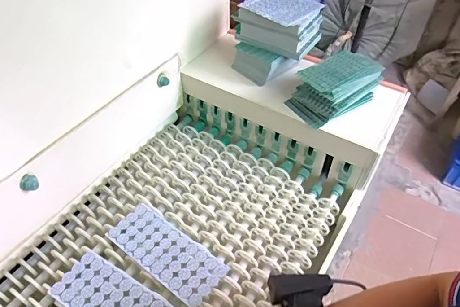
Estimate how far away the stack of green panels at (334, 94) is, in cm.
65.3
